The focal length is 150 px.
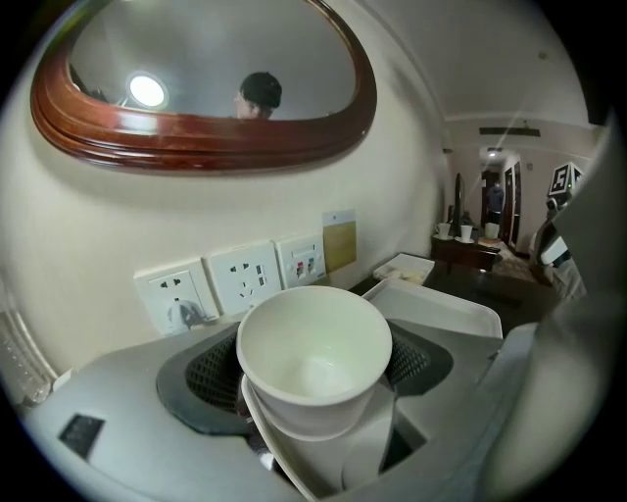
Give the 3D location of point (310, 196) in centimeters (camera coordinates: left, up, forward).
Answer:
(0.3, 8.7, 24.4)

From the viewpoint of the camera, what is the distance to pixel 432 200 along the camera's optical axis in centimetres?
82.5

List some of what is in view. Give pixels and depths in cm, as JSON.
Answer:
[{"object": "cup", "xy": [314, 352], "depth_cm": 10.6}, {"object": "wall sockets", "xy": [245, 278], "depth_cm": 18.9}]

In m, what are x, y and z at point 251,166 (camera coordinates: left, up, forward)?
(0.074, 0.100, 0.161)

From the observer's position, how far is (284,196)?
21.6cm

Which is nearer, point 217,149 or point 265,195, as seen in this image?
point 217,149

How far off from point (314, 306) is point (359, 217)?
0.270 metres

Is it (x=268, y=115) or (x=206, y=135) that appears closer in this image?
(x=206, y=135)

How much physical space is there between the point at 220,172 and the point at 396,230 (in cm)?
51.3

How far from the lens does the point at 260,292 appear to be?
0.204 metres

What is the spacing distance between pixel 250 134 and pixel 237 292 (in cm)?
20.6

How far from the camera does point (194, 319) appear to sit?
0.149 metres

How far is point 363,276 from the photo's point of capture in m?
0.370

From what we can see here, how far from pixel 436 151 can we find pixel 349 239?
1.482m

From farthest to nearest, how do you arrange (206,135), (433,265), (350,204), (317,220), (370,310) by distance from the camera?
1. (433,265)
2. (350,204)
3. (317,220)
4. (206,135)
5. (370,310)

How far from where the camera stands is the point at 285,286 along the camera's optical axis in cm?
23.0

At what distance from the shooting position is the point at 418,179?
60.3cm

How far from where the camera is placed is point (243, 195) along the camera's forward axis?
0.180 metres
